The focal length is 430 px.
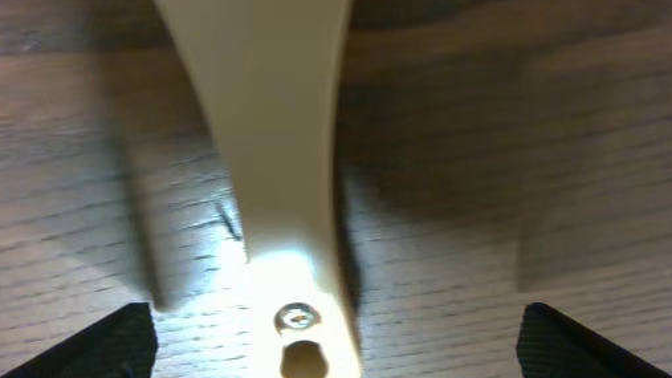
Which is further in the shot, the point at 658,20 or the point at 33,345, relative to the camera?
the point at 33,345

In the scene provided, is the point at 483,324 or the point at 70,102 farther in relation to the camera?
the point at 483,324

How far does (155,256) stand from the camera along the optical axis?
0.099 m

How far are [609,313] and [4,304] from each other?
150 mm

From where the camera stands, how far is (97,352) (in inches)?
2.92

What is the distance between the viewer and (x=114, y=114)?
8.5 centimetres

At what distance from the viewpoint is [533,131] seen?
0.297 feet

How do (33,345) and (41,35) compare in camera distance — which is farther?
(33,345)

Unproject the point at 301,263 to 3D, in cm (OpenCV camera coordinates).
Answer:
(-0.7, 1.4, 8.2)

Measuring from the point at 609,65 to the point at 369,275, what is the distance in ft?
0.222

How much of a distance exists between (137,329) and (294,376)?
0.034 meters

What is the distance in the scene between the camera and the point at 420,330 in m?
0.111

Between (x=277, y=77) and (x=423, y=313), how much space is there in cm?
7.1

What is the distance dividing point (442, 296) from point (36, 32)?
0.337ft

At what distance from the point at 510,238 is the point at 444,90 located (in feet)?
0.129

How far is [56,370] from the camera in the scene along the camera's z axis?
6.7 cm

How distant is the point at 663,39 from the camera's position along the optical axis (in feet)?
0.275

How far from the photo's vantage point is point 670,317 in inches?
4.46

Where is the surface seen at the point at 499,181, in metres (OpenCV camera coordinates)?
(0.036, -0.002, 0.095)

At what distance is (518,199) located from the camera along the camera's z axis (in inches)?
3.82

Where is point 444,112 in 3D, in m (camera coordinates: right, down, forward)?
(0.022, -0.016, 0.088)
